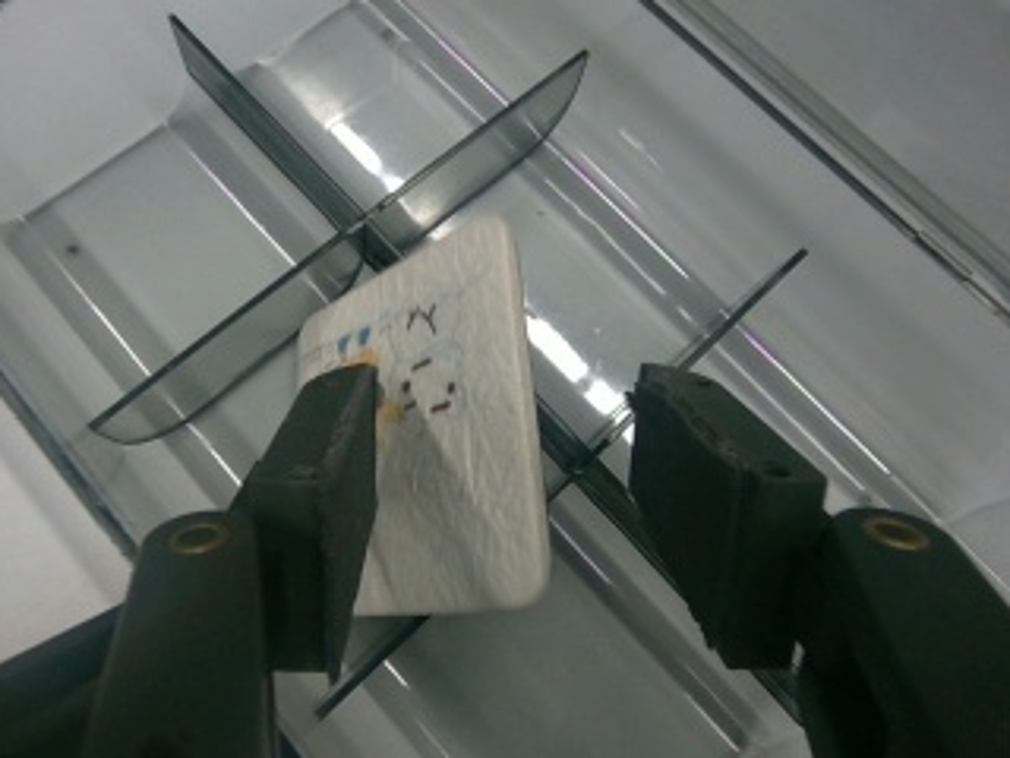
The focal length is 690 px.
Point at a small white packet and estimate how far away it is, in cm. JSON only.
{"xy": [443, 427], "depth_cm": 10.3}
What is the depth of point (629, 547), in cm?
13.7
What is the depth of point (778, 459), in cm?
7.2
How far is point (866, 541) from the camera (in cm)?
6.4
